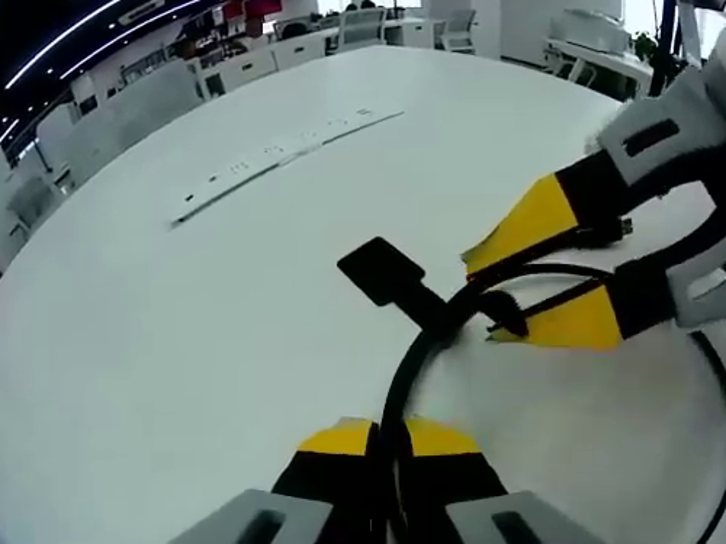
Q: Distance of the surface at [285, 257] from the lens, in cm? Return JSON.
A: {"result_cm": 20.2}
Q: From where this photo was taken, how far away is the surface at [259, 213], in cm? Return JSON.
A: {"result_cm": 24.1}
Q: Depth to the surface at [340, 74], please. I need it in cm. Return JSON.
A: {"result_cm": 55.2}
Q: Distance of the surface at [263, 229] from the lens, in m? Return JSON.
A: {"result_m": 0.226}
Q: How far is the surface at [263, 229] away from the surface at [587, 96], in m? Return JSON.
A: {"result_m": 0.590}
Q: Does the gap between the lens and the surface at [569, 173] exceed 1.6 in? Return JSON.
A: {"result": true}
